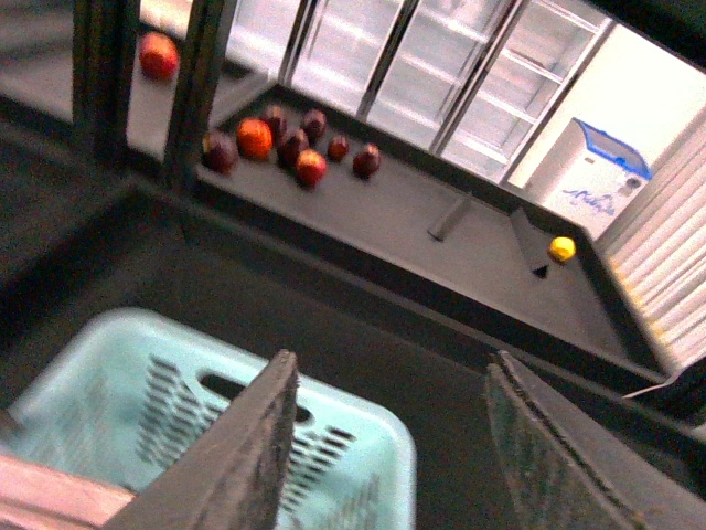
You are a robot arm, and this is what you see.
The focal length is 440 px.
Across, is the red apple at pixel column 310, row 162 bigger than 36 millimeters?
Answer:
yep
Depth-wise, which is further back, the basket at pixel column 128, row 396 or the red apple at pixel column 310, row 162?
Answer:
the red apple
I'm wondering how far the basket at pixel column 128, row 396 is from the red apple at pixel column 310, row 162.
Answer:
roughly 34.2 inches
